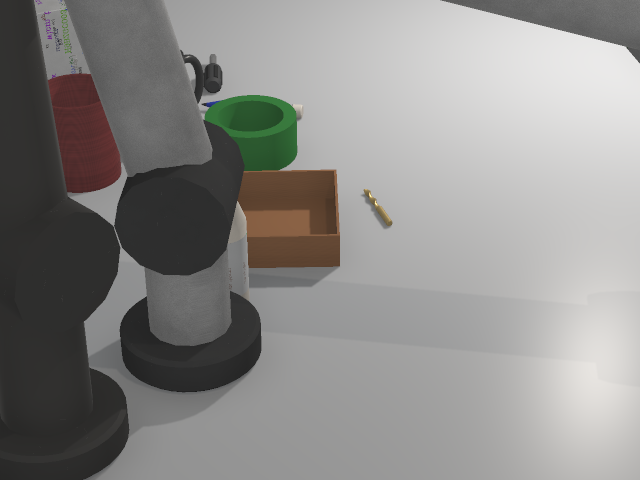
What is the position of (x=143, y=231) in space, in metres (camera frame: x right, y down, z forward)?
(-0.151, -0.007, 1.307)

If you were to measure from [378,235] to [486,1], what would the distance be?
1.568 ft

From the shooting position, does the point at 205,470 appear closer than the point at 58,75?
Yes

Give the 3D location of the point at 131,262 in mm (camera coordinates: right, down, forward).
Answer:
(-194, 23, 1572)

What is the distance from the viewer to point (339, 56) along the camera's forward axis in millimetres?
1983

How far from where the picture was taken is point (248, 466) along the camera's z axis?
1.300m

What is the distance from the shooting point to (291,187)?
166.3cm

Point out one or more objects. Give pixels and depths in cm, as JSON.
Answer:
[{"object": "tray", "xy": [291, 218], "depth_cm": 163.6}, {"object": "mug", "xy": [83, 134], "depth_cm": 165.6}]

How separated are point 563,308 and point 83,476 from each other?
504 mm

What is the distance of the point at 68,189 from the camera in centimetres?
169.2

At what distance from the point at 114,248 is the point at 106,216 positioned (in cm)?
43.5

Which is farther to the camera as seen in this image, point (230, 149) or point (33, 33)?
point (230, 149)

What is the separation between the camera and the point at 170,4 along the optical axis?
6.991ft

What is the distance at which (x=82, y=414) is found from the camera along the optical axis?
1.292 m

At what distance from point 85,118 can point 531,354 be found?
1.820 feet

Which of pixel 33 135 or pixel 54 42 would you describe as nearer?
pixel 33 135

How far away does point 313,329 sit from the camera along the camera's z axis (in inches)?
57.81

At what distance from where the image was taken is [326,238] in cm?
154.3
